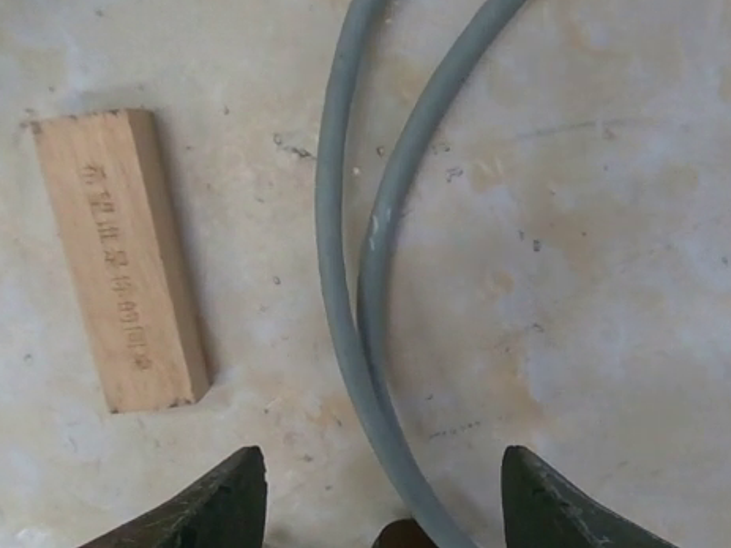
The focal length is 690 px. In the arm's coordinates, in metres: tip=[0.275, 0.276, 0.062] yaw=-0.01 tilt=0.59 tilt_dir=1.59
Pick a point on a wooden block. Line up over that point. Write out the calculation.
Wooden block: pixel (101, 163)
Going straight down, the gripper lands at: (388, 402)
Error right in the image ≈ -0.069 m
Error up in the image ≈ 0.062 m
Image right, in the arm's axes = (cos(yaw), sin(yaw)) = (cos(-0.01), sin(-0.01)) = (1.000, -0.010)
Image up, in the arm's axes = (-sin(yaw), cos(yaw)) = (0.010, 1.000)
Move = error right * image right + error up * image up = -0.069 * (1.000, -0.010) + 0.062 * (0.010, 1.000) = (-0.068, 0.063) m
Goal = tip + move = (0.275, 0.276) + (-0.068, 0.063) = (0.207, 0.339) m
Length of the move = sqrt((-0.068)^2 + 0.063^2) = 0.093 m
Already lined up (within 0.02 m)? 0.093 >= 0.02, so no
